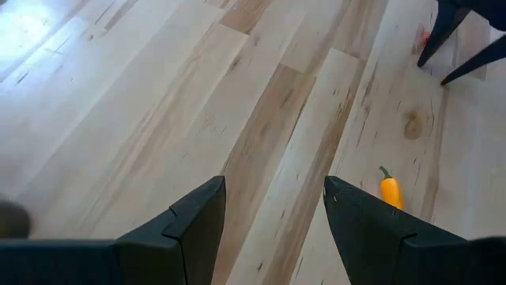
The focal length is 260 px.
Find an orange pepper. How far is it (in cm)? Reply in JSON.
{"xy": [390, 187], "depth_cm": 22.3}
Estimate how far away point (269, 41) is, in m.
0.29
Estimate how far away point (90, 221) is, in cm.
20.2
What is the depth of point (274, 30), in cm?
29.3
